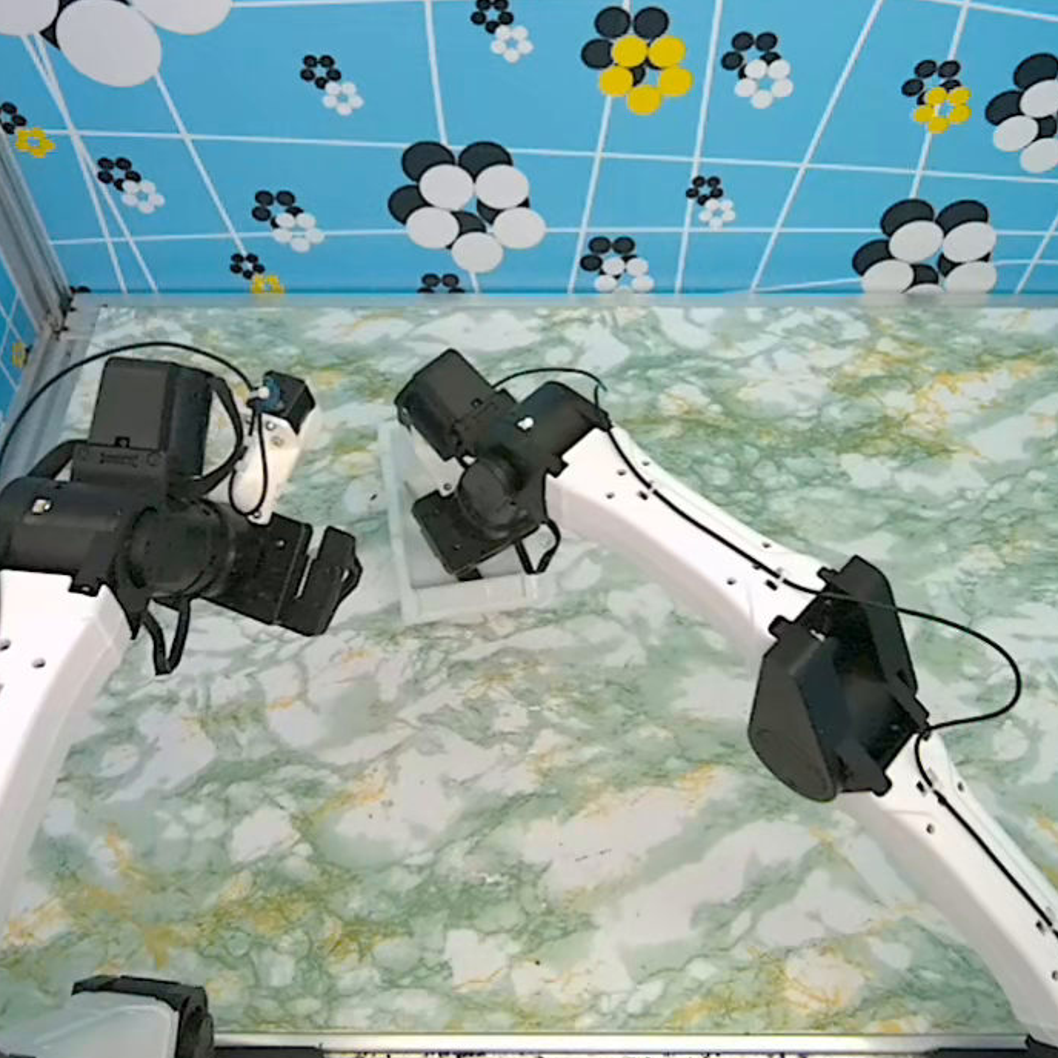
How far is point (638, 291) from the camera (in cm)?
126.9
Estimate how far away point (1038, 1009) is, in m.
0.66
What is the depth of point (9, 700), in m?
0.47
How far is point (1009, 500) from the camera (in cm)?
106.3
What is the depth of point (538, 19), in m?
1.02
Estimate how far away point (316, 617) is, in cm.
69.6
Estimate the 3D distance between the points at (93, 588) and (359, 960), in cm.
44.9
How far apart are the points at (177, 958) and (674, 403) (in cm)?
65.3
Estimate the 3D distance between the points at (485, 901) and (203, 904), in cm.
20.9
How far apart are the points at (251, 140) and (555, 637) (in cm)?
56.1
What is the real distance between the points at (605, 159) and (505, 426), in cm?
47.9
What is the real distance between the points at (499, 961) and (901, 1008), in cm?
28.3
